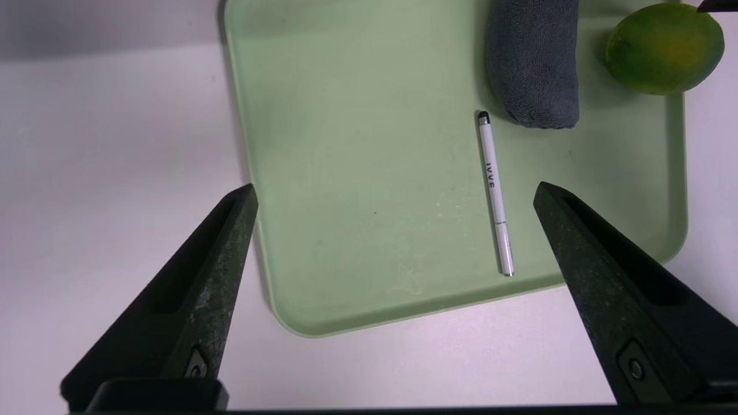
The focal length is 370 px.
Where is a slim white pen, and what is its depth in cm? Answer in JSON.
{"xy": [485, 127], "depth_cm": 30.1}
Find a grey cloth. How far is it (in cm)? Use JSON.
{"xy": [531, 42], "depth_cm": 26.3}
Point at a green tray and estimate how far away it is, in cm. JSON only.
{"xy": [360, 70], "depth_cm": 28.6}
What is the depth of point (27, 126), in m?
0.249
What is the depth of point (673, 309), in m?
0.073
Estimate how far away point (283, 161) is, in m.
0.281
